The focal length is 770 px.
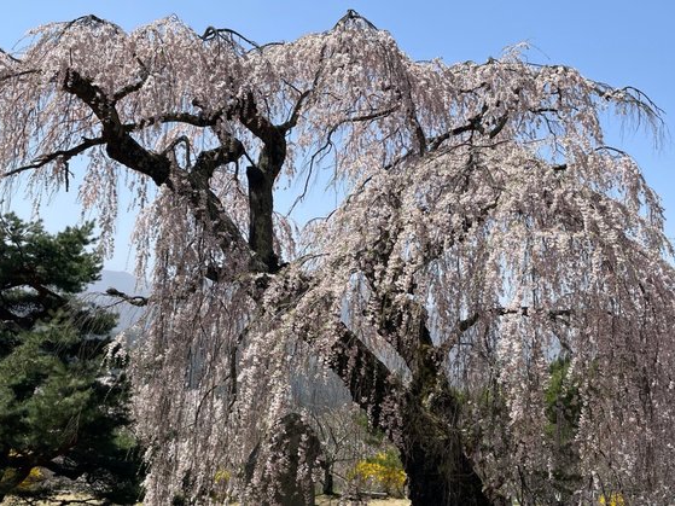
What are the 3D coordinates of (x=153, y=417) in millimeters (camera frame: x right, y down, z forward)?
(-1161, 1039, 4869)

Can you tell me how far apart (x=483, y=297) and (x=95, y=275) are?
774 cm

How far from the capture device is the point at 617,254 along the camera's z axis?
329 cm

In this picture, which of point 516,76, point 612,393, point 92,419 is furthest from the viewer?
point 92,419

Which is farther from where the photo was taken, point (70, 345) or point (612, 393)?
point (70, 345)

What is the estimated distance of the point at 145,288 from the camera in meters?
5.18

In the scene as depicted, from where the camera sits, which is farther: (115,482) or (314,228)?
(115,482)

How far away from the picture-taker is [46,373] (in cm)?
872

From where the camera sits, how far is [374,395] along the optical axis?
184 inches

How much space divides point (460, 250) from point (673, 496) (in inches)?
59.9

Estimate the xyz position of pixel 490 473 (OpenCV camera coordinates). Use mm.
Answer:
(815, 1174, 4111)

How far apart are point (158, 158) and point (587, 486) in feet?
11.0

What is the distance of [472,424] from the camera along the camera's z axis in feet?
13.5

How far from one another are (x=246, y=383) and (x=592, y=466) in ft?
5.55

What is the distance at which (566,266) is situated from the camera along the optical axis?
3.39 metres

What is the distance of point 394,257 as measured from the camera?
3.75 metres

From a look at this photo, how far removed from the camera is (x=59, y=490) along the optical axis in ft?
36.5

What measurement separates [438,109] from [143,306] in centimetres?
266

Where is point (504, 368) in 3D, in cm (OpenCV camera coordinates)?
(70, 49, 325)

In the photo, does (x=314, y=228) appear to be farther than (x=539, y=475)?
Yes

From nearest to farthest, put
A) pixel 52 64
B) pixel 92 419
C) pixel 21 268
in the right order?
pixel 52 64
pixel 92 419
pixel 21 268

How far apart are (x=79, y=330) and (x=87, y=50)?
4.46 meters

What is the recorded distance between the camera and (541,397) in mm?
3401
